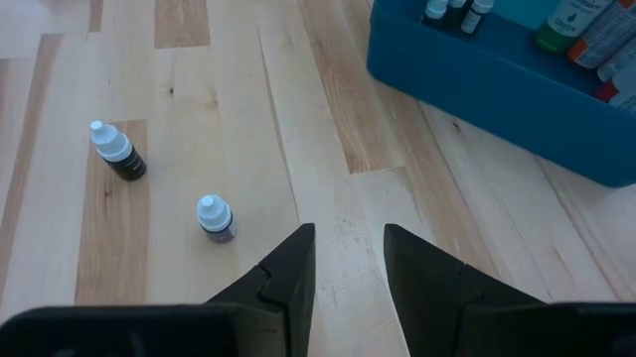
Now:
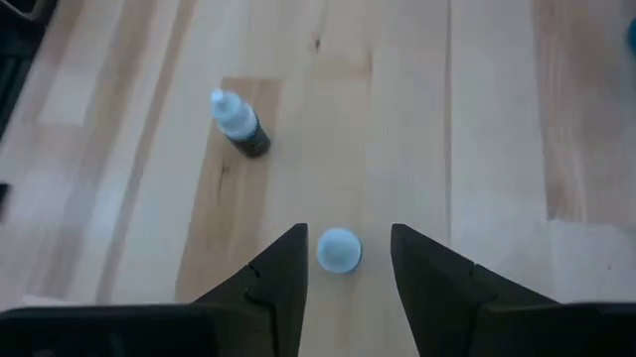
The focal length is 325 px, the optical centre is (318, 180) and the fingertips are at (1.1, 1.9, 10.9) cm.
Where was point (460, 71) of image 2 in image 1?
[277, 94]
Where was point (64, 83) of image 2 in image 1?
out of view
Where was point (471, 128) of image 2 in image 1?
[292, 130]
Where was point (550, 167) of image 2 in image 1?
[344, 142]
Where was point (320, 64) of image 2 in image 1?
[177, 105]
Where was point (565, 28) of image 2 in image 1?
[333, 58]
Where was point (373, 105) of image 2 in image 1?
[223, 127]
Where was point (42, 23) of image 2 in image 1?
out of view
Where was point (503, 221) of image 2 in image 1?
[325, 182]
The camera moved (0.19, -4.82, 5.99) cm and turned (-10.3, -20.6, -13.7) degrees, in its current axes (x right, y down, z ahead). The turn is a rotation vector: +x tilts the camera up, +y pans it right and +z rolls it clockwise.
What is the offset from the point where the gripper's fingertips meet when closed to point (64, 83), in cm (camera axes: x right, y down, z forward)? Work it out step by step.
In image 1: out of view, so can't triangulate
Depth by eye ≈ 21.4 cm
Right of the camera ≈ -17.0 cm
Down from the camera ≈ -6.5 cm
From the fingertips = (right, down, depth) − fingertips = (-17.0, -6.5, 21.4) − (1.1, 1.9, 10.9) = (-18.1, -8.4, 10.5) cm
Between the fingers? no
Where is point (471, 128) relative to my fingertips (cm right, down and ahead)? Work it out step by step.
In image 1: (292, 130)
Lens distortion: small
Without the rotation = (292, 130) rotated by (10.3, 20.6, 13.7) degrees = (434, 74)
Shift in y = 74 − 128 = -54 px
Pixels from centre = 74 − 180 = -106 px
Depth = (focal length × move down − pixels from centre × move ahead) ÷ shift = (325 × (-4.82) − (-106) × 5.99) ÷ (-54) = (-1566.5 − (-634.94)) ÷ (-54) = -931.56 ÷ (-54) = 17.3 cm
Right of the camera = (x − centre x) × depth ÷ focal length = (471 − 318) × 17.3 ÷ 325 = 8.1 cm
Down from the camera = (y − centre y) × depth ÷ focal length = (128 − 180) × 17.3 ÷ 325 = -2.8 cm
From the fingertips = (right, down, depth) − fingertips = (8.1, -2.8, 17.3) − (1.1, 1.9, 10.9) = (7.0, -4.7, 6.4) cm
Between the fingers? no
